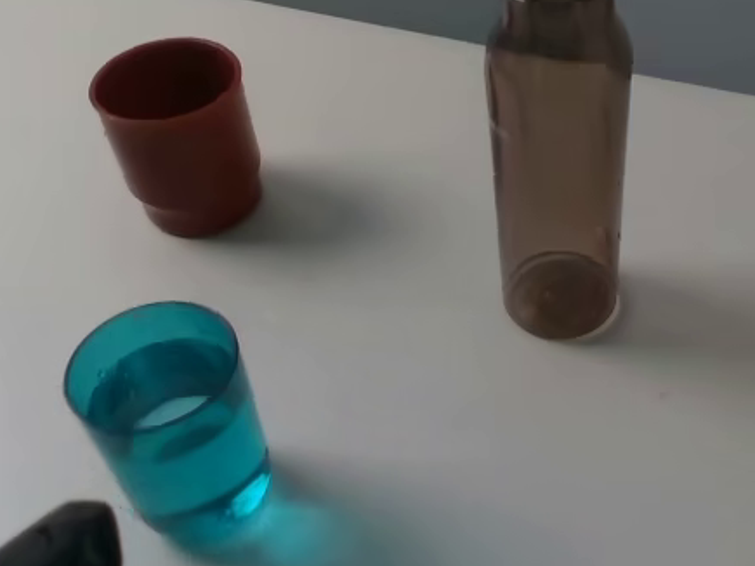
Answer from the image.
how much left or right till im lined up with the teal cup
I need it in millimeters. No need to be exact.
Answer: left: 122 millimeters
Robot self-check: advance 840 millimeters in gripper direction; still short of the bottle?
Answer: no
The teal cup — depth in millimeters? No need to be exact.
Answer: about 413 millimeters
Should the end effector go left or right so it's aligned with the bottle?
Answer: right
